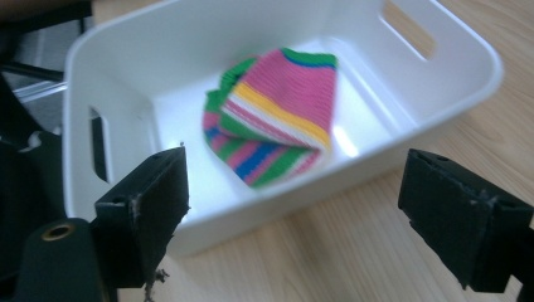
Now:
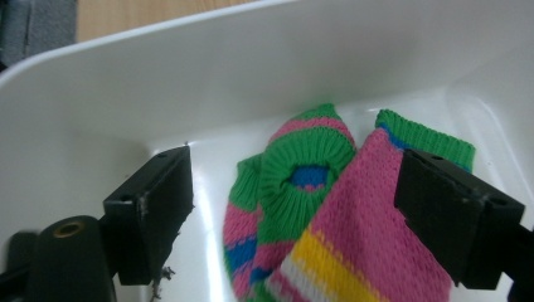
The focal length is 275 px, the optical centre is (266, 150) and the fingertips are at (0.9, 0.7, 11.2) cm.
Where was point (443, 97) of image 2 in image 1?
[319, 42]
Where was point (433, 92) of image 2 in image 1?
[311, 39]
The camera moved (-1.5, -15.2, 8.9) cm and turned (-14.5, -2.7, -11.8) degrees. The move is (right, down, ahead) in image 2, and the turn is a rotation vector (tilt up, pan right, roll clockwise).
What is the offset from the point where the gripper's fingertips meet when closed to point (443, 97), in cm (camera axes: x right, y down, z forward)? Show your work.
Same point in image 1: (319, 42)
Lens distortion: small
Corrected for the turn = (319, 42) rotated by (14.5, 2.7, 11.8) degrees = (374, -33)
Shift in y = -33 - 97 = -130 px
Pixels from centre = -33 - 150 = -183 px
Depth = (focal length * move down - pixels from centre * move ahead) / shift = (275 * (-15.2) - (-183) * 8.9) / (-130) = (-4180 - (-1628.7)) / (-130) = -2551.3 / (-130) = 19.6 cm
Right of the camera: about 12.8 cm
Down from the camera: about -3.8 cm
Offset = (right, down, depth) - fingertips = (12.8, -3.8, 19.6) - (0.9, 0.7, 11.2) = (11.9, -4.5, 8.4) cm
Would closing now pinch that exact spot? no
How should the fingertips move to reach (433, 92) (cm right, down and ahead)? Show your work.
Same point in image 1: (311, 39)
Lens distortion: small
Corrected for the turn = (311, 39) rotated by (14.5, 2.7, 11.8) degrees = (365, -39)
Shift in y = -39 - 92 = -131 px
Pixels from centre = -39 - 150 = -189 px
Depth = (focal length * move down - pixels from centre * move ahead) / shift = (275 * (-15.2) - (-189) * 8.9) / (-131) = (-4180 - (-1682.1)) / (-131) = -2497.9 / (-131) = 19.1 cm
Right of the camera = (x - centre x) * depth / focal length = (433 - 266) * 19.1 / 275 = 11.6 cm
Down from the camera = (y - centre y) * depth / focal length = (92 - 150) * 19.1 / 275 = -4.0 cm
Offset = (right, down, depth) - fingertips = (11.6, -4.0, 19.1) - (0.9, 0.7, 11.2) = (10.7, -4.7, 7.9) cm
Would closing now pinch that exact spot? no
